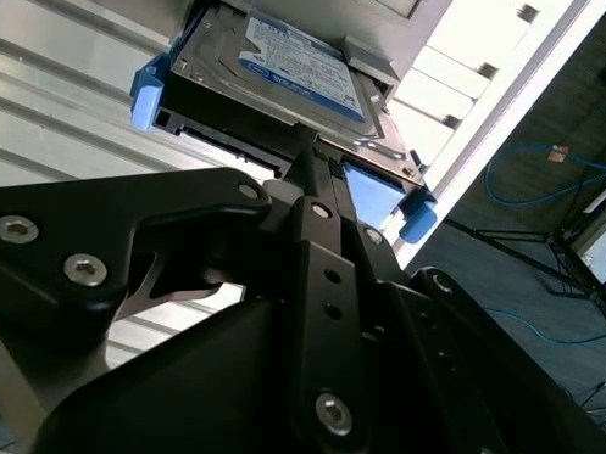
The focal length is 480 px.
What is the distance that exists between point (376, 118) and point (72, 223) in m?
0.161

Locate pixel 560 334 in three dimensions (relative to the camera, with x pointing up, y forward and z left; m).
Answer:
(-0.360, 1.665, -0.864)

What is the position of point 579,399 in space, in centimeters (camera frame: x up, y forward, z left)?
(-65.2, 187.6, -104.2)

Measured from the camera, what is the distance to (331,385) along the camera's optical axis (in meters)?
0.070

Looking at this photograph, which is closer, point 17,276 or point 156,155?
point 17,276

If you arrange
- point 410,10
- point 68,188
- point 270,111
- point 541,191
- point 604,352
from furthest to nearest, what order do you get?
point 604,352 > point 541,191 > point 410,10 > point 270,111 > point 68,188

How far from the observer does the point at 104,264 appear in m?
0.076

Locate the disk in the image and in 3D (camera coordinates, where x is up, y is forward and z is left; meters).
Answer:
(282, 66), at (0.070, 0.208, 0.009)

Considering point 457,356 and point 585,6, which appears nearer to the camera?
point 457,356

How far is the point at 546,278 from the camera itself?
4.982 ft

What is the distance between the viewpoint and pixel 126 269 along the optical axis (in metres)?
0.077

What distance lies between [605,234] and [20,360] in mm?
1417

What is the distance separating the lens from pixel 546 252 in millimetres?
1432

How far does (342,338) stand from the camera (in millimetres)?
80

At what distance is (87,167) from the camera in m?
0.344

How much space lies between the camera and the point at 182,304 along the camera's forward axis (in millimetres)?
425

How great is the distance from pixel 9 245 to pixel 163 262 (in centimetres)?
3.5

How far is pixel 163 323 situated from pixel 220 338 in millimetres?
382
